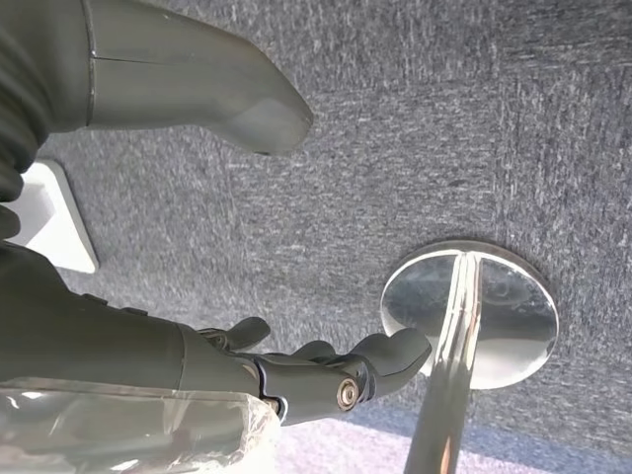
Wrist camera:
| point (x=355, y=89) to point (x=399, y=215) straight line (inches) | 9.0 |
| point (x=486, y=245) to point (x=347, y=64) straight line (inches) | 14.8 |
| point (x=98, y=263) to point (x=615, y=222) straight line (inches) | 46.1 |
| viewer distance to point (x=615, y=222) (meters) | 0.633 |
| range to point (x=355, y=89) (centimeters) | 68.2 |
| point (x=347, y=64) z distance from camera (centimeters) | 66.7 |
